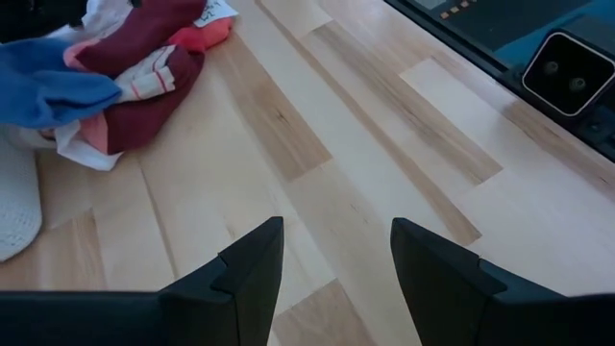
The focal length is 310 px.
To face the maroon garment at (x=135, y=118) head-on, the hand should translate 15.2 cm left and 1.4 cm up.
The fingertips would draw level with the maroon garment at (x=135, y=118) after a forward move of 15.3 cm.
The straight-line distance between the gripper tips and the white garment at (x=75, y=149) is 23.5 cm.
